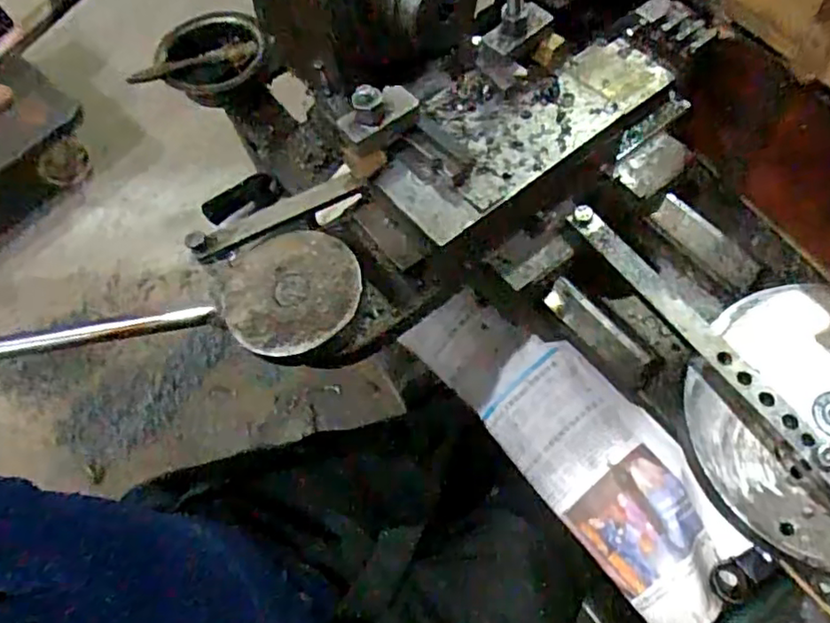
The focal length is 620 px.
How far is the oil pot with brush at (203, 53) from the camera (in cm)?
75.8
